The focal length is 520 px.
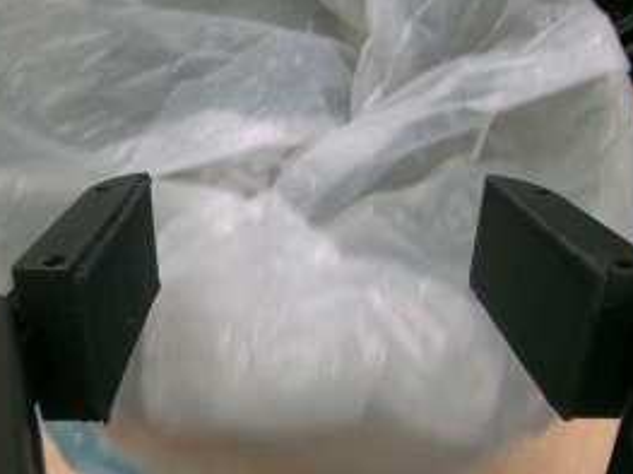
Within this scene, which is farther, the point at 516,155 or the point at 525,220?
the point at 516,155

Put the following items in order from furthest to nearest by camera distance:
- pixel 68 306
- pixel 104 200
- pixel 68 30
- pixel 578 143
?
pixel 68 30 > pixel 578 143 > pixel 104 200 > pixel 68 306

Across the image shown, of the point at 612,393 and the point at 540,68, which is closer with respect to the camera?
the point at 612,393

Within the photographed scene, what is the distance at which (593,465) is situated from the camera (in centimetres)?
29.4

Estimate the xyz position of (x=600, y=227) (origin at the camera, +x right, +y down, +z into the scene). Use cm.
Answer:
(4.6, -0.2, 8.8)

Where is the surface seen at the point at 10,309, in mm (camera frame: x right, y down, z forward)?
(-43, 10, 72)

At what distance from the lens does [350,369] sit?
0.354 ft

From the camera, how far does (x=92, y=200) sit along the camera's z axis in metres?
0.091

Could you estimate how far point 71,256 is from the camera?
7.3 centimetres

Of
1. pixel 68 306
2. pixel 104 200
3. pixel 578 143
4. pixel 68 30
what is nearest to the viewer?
pixel 68 306

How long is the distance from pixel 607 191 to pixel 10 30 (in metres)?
0.184

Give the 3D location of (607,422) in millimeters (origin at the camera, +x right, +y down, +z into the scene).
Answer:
(164, 105, 306)

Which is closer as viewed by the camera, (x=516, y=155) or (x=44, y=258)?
(x=44, y=258)

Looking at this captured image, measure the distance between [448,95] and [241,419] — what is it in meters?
0.105

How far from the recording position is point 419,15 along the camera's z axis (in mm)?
188

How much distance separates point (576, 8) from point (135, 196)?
0.487 ft

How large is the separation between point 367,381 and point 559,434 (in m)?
0.249

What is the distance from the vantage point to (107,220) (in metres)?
0.085

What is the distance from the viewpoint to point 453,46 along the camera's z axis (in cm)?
19.1

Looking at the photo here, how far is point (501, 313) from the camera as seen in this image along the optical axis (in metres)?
0.102

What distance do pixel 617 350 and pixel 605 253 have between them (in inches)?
0.55

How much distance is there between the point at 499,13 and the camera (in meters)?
0.179

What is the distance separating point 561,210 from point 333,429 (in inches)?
2.56
